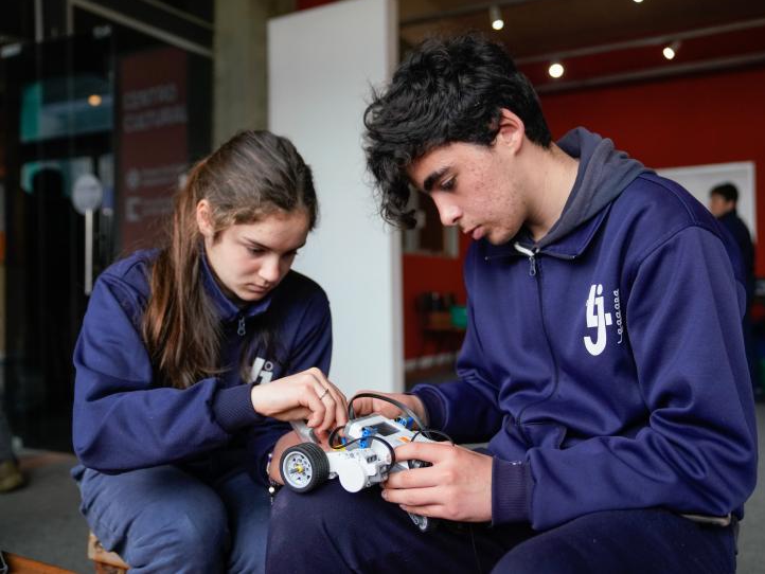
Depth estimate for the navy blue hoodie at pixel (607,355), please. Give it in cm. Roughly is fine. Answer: 135cm
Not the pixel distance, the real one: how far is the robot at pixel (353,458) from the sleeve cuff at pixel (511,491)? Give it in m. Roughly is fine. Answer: 0.19m
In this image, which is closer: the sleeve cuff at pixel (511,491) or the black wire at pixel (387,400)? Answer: the sleeve cuff
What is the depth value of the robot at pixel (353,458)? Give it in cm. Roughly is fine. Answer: 131cm
